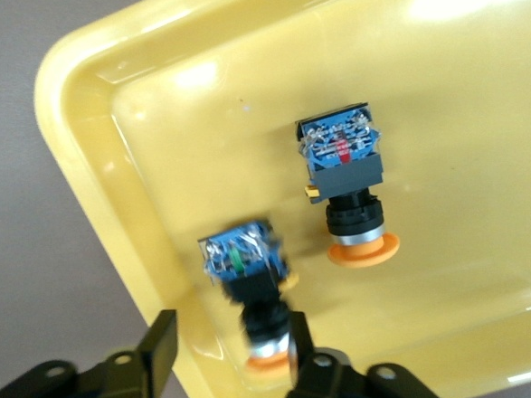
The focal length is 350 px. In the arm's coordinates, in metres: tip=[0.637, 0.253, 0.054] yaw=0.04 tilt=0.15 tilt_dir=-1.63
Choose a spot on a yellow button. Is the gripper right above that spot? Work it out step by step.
Yellow button: pixel (247, 277)
Spot straight below the gripper: (237, 300)
Offset right in the image ≈ 0.006 m
Offset up in the image ≈ 0.014 m
Image right, in the arm's axes = (cos(yaw), sin(yaw)) = (cos(0.04), sin(0.04)) = (0.999, 0.040)
Image up, in the arm's axes = (-sin(yaw), cos(yaw)) = (-0.040, 0.999)
Move = offset right * image right + offset up * image up = 0.006 * (0.999, 0.040) + 0.014 * (-0.040, 0.999) = (0.005, 0.014) m
New position = tip + move = (0.637, 0.253) + (0.005, 0.014) = (0.642, 0.267) m
Length of the move = sqrt(0.005^2 + 0.014^2) = 0.015 m
Lined up (within 0.02 m)? 0.015 < 0.02, so yes
